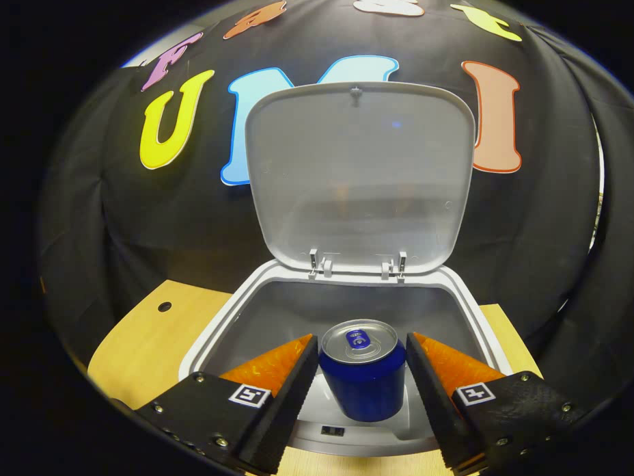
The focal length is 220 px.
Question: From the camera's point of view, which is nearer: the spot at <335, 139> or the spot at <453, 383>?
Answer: The spot at <453, 383>.

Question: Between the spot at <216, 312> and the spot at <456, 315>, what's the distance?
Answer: 58.1 centimeters.

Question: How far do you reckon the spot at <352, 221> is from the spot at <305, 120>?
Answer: 10.7 centimeters.

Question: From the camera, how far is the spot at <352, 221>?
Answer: 19.2 centimeters.

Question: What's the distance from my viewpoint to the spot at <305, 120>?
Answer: 15.1 centimeters.

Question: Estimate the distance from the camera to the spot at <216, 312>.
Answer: 53.3 centimeters.

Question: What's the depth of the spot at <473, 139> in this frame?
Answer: 12.4 centimeters.

